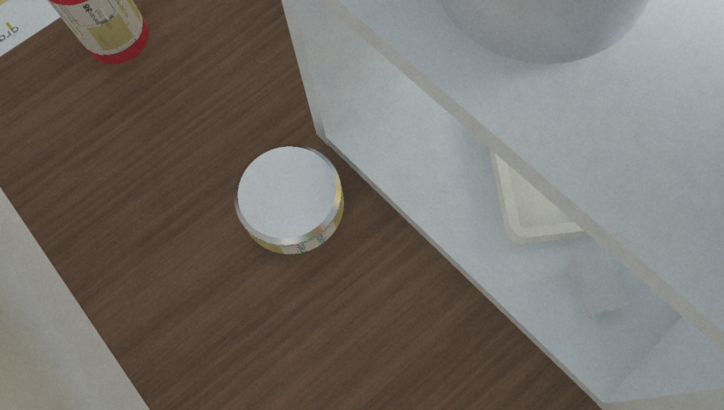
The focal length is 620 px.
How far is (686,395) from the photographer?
0.314 metres

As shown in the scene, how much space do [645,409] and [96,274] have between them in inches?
16.33

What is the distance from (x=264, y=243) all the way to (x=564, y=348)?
0.781ft

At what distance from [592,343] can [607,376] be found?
0.079ft

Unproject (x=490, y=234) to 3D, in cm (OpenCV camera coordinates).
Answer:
(10.0, 2.3, 48.2)

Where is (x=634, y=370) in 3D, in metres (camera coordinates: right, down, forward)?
(0.194, 0.118, 0.439)

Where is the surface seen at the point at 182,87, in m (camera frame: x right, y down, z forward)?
(-0.163, -0.106, 0.559)

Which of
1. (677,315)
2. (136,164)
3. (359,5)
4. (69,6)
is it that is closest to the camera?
(359,5)

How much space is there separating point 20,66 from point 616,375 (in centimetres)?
57.6

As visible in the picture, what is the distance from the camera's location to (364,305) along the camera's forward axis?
1.584ft

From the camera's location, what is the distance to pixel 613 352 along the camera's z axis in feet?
1.468

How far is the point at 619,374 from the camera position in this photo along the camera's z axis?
0.442 meters

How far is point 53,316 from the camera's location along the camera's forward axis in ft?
1.823

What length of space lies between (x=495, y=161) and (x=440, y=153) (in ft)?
0.153

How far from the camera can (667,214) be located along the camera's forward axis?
10.28 inches

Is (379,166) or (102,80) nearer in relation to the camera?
(379,166)

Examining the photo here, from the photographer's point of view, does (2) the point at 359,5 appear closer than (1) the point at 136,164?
Yes

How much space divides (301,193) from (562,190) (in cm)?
25.1

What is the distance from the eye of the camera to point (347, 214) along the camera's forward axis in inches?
20.05

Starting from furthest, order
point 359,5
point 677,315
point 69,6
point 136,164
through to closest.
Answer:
1. point 136,164
2. point 69,6
3. point 677,315
4. point 359,5

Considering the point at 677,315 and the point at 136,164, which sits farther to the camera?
the point at 136,164

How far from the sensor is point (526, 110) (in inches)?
11.07

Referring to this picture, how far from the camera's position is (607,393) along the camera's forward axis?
0.438 metres
